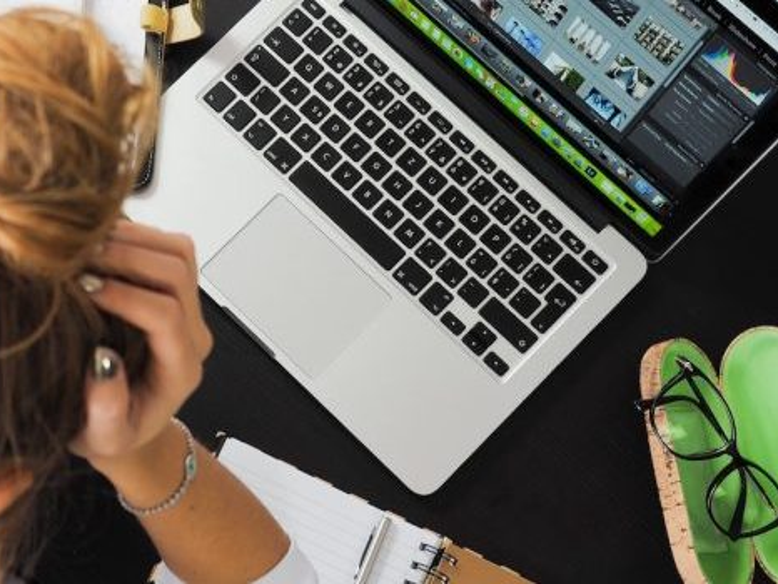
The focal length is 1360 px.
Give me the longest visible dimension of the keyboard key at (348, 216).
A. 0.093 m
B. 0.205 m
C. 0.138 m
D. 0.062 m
A. 0.093 m
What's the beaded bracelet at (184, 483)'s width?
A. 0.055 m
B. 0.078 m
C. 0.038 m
A. 0.055 m
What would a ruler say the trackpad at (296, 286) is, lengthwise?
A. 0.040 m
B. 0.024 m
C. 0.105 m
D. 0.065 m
C. 0.105 m
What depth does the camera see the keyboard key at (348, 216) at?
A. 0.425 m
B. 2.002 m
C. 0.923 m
C. 0.923 m
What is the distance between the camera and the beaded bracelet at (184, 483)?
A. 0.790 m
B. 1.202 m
A. 0.790 m
